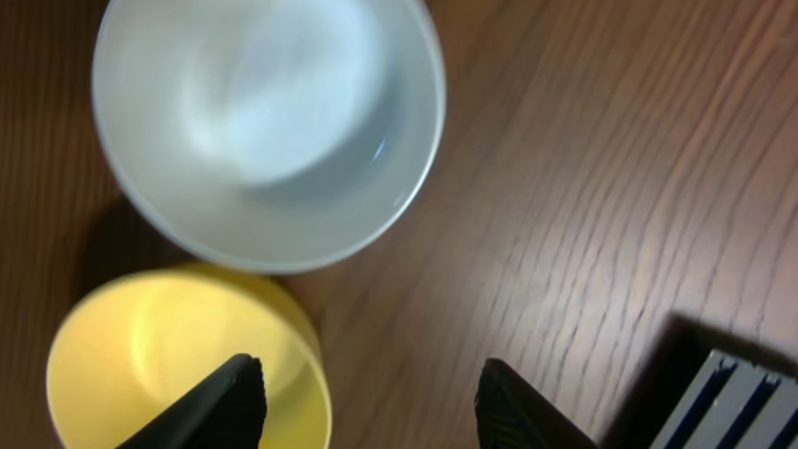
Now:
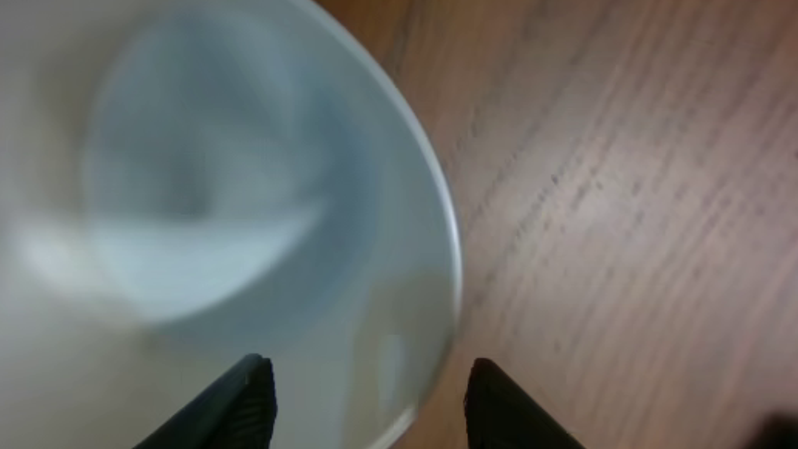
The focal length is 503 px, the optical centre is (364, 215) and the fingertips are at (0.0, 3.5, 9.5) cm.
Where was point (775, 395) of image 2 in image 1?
[674, 296]
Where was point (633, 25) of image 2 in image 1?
[562, 7]
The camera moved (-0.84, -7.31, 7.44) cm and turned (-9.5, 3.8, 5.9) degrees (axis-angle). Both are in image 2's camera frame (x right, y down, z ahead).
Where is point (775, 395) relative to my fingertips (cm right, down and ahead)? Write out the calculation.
Match in image 1: (674, 296)
Lens distortion: small
Without the rotation = (674, 296) rotated by (9.5, -3.8, -5.9) degrees = (630, 182)
Parallax in y = 182 - 395 = -213 px
Pixels from centre = 182 - 215 = -33 px
Depth = (focal length * move down - pixels from centre * move ahead) / parallax = (503 * (-7.31) - (-33) * 7.44) / (-213) = (-3676.93 - (-245.52)) / (-213) = -3431.41 / (-213) = 16.1 cm
Right of the camera ~ 13.4 cm
Down from the camera ~ 5.9 cm
Offset = (right, down, depth) - fingertips = (13.4, 5.9, 16.1) - (0.0, 3.5, 9.5) = (13.4, 2.4, 6.6) cm
Would closing now pinch that exact spot? no
